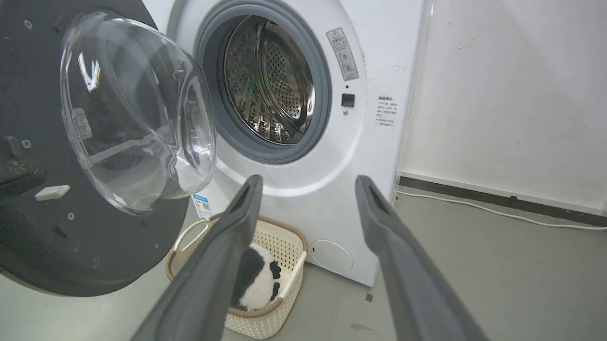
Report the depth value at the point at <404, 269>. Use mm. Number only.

66

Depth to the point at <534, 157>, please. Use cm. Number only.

72.5

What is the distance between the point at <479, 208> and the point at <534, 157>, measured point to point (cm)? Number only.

23.8

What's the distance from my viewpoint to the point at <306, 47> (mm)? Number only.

390

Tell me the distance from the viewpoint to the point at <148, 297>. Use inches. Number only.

23.8

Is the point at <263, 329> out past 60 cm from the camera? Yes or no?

no

